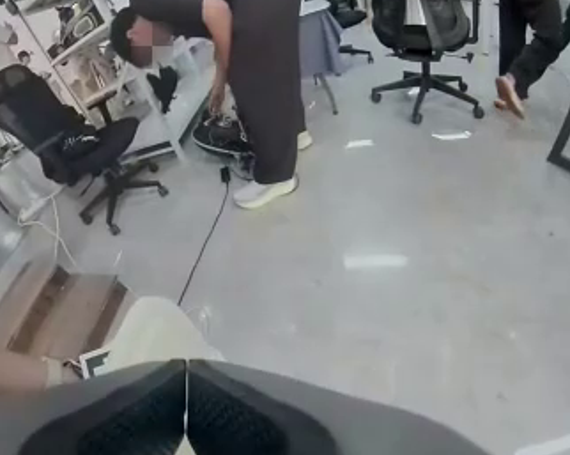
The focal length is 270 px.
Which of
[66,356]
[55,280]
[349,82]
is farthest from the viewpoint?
[349,82]

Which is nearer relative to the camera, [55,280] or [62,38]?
[55,280]

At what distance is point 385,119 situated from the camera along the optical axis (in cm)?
160.1

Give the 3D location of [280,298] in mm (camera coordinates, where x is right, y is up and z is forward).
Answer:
(-9, -245, 935)

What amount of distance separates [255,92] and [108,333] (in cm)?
114.1

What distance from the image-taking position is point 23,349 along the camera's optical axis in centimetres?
72.5

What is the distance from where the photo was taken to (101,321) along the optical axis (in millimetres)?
870

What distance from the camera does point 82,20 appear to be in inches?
43.17

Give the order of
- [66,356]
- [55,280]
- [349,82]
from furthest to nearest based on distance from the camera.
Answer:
[349,82] > [55,280] > [66,356]

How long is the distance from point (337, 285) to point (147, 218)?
1.090m

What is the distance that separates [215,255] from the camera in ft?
3.663

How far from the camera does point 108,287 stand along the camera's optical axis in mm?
945

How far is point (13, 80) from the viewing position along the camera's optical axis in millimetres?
890

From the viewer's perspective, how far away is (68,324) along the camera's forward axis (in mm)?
830

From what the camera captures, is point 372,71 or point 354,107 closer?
point 354,107

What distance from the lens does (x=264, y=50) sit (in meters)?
0.852

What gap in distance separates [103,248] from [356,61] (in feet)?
8.792

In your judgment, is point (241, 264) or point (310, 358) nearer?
point (310, 358)

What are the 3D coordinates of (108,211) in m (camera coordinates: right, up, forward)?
(-1.025, 0.103, 1.343)

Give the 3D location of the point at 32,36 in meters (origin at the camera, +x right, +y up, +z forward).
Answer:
(-1.478, 1.301, 0.982)

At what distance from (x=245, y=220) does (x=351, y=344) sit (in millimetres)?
699

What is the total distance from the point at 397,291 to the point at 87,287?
124.0 cm

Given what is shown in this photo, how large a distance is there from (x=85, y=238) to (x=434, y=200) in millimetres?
1896
